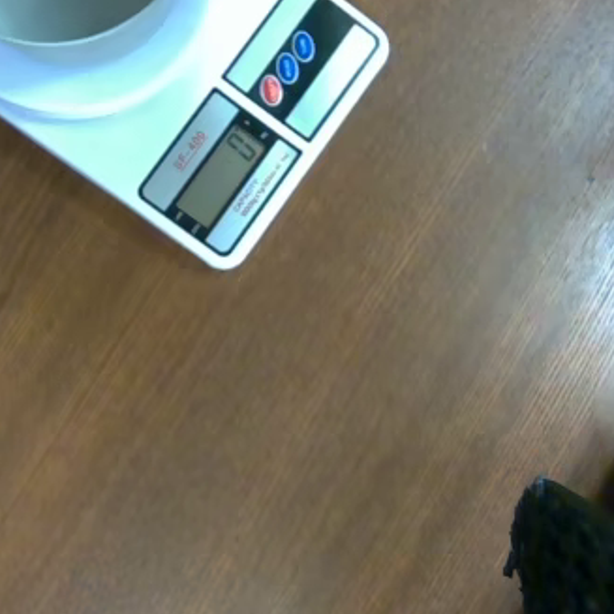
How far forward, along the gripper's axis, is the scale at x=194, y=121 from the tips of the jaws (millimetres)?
242 mm
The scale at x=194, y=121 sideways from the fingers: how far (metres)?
0.023 m left
